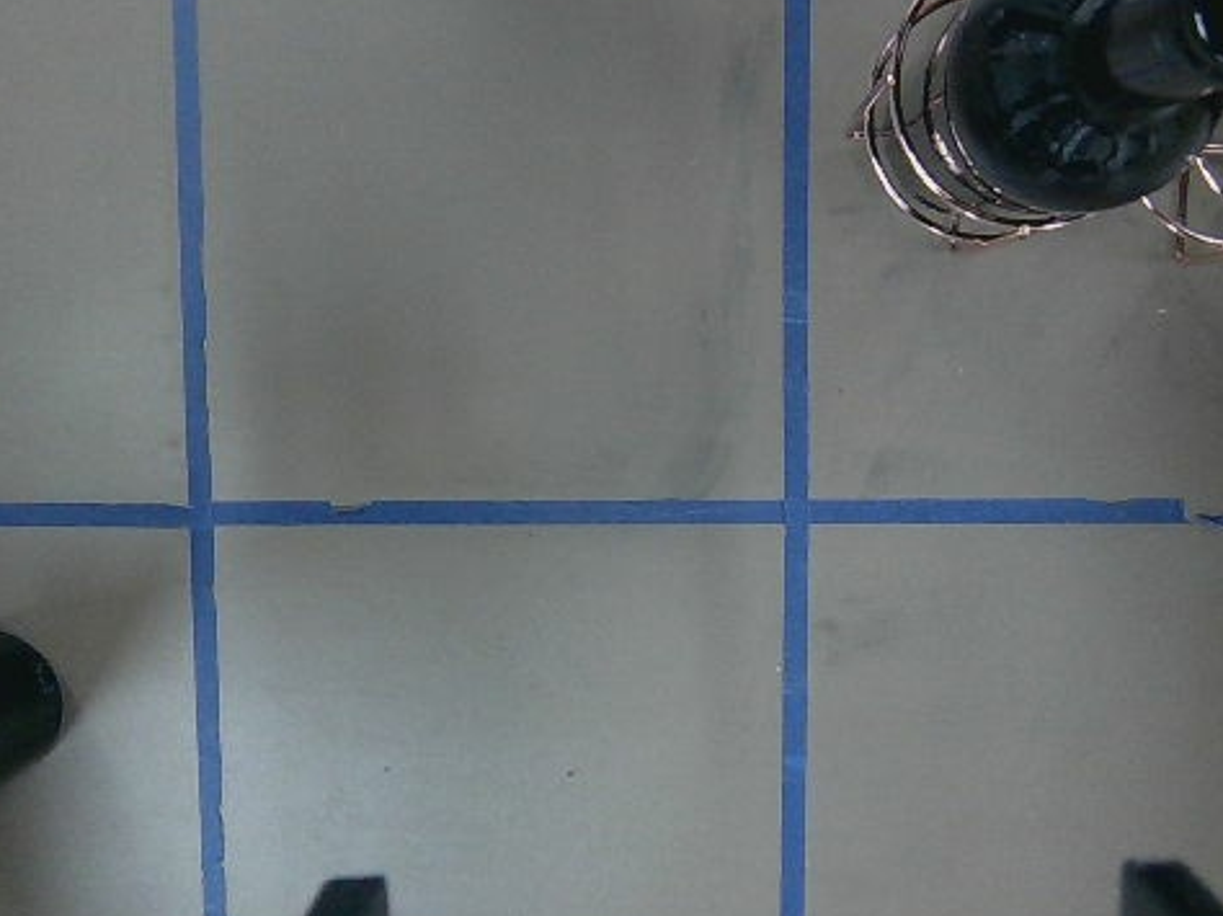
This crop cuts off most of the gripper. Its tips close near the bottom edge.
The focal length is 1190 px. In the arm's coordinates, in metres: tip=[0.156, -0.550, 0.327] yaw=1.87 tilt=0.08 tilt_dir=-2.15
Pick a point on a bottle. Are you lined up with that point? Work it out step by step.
Bottle: pixel (1097, 52)
Going straight down, the gripper lands at: (733, 573)
Offset right in the image ≈ 0.082 m
Offset up in the image ≈ 0.144 m
Image right, in the arm's axes = (cos(yaw), sin(yaw)) = (cos(1.87), sin(1.87)) = (-0.295, 0.956)
Image up, in the arm's axes = (-sin(yaw), cos(yaw)) = (-0.956, -0.295)
Move = offset right * image right + offset up * image up = 0.082 * (-0.295, 0.956) + 0.144 * (-0.956, -0.295) = (-0.162, 0.036) m
Target = tip + move = (0.156, -0.550) + (-0.162, 0.036) = (-0.006, -0.514) m
Length of the move = sqrt((-0.162)^2 + 0.036^2) = 0.166 m
Lined up (within 0.02 m)? 0.166 >= 0.02, so no
